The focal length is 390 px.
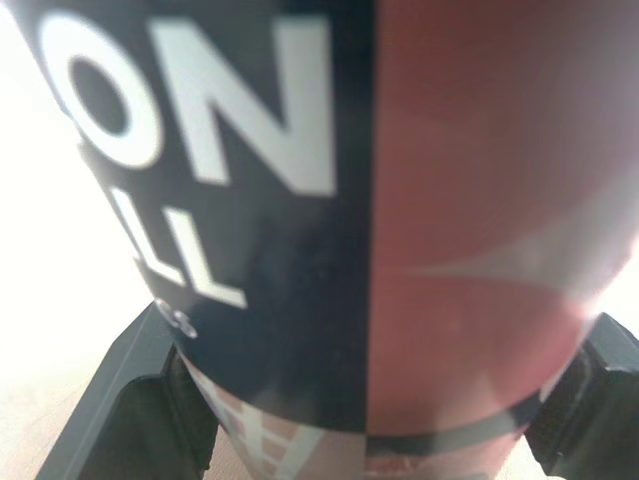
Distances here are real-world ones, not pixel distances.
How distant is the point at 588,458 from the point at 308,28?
74 mm

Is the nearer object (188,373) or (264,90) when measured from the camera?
(264,90)

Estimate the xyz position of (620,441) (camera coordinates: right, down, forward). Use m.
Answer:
(0.045, 0.030, 0.057)

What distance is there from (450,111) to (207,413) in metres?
0.062

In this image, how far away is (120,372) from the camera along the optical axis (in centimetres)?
5.8

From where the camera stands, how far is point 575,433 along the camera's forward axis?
6.2cm

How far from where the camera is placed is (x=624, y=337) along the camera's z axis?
0.061m

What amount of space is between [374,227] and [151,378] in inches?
1.65

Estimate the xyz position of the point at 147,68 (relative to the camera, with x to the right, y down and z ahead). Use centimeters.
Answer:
(-1.6, -1.6, 3.7)

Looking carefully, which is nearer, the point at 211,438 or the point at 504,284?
the point at 504,284

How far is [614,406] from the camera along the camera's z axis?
57 millimetres

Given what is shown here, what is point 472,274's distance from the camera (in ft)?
0.137

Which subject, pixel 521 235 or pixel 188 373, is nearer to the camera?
pixel 521 235

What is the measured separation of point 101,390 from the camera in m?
0.057

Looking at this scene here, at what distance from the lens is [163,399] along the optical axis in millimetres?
60

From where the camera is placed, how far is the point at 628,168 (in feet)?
0.130

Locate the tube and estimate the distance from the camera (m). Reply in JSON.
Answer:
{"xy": [399, 200], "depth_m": 0.037}

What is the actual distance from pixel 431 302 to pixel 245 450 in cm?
4.2
